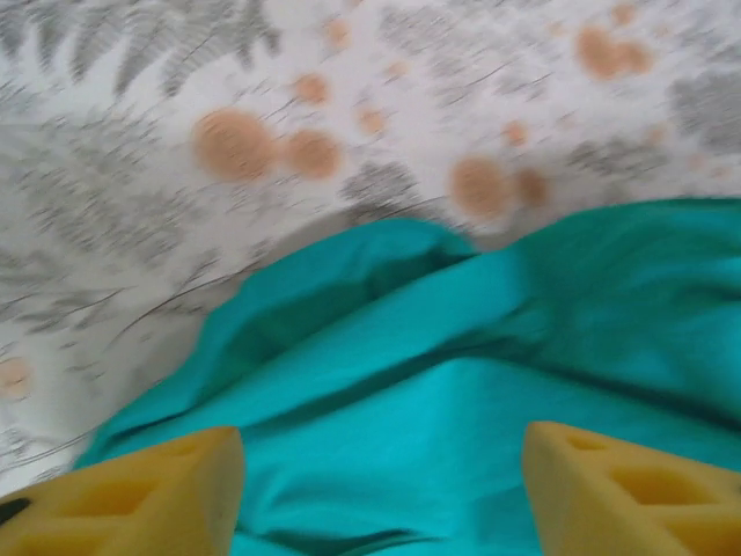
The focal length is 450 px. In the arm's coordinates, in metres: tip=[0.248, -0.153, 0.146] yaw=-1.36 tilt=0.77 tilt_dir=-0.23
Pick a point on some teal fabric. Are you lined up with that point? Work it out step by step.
Teal fabric: pixel (340, 404)
Where the gripper would land, going straight down: (286, 413)
Gap right in the picture ≈ 0.024 m
Gap up in the picture ≈ 0.003 m
Picture right, in the arm's axes = (cos(yaw), sin(yaw)) = (cos(-1.36), sin(-1.36)) = (0.209, -0.978)
Picture up, in the arm's axes = (-sin(yaw), cos(yaw)) = (0.978, 0.209)
Move = gap right × picture right + gap up × picture up = 0.024 × (0.209, -0.978) + 0.003 × (0.978, 0.209) = (0.008, -0.023) m
Goal = tip + move = (0.248, -0.153) + (0.008, -0.023) = (0.256, -0.176) m
Distance to move = √(0.008² + (-0.023)²) = 0.024 m
Lined up (within 0.02 m)? 0.024 ≥ 0.02, so no
